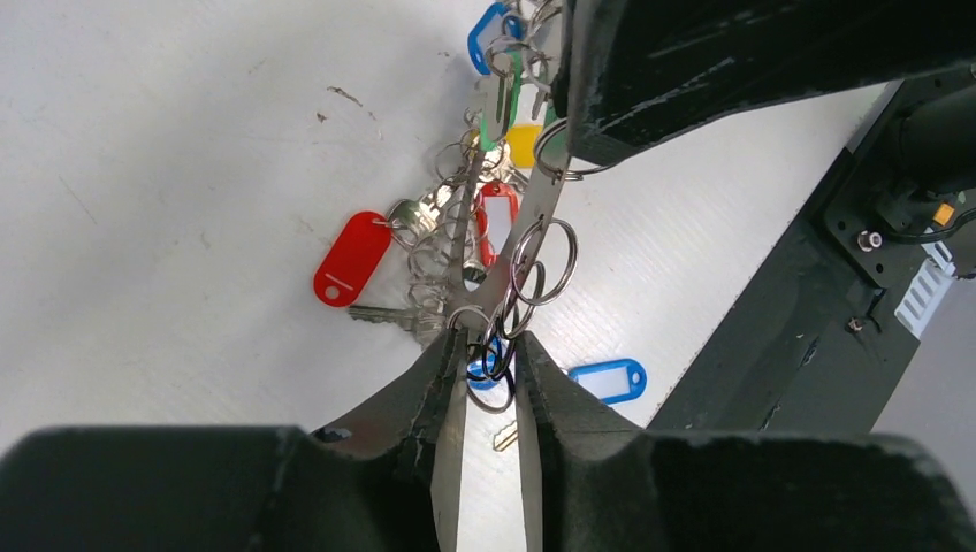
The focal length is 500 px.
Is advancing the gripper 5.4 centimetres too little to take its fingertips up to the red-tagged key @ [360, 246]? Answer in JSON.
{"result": true}
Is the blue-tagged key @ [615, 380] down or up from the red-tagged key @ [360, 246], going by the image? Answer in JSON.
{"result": "down"}
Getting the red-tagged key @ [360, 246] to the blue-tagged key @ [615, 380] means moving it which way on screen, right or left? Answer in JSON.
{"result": "right"}
